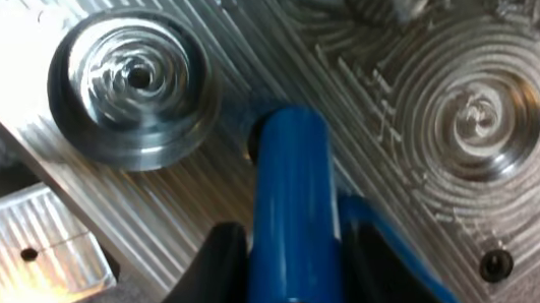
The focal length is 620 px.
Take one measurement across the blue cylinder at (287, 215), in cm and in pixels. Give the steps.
Real size ≈ 1.5 cm
Opposite edges: (254, 215), (335, 215)
Size in pixels = 335 − 254 = 81 px
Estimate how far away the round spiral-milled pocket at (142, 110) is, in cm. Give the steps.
Real size ≈ 4.1 cm
Opposite edges: (92, 15), (171, 163)
Size in pixels = √((171 − 92)² + (163 − 15)²) = 168 px
Distance from the camera = focal length × real size / size in pixels = 620 × 4.1 / 168 = 15.1 cm
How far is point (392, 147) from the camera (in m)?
0.163
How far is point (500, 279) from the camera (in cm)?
17.6
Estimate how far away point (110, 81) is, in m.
0.153
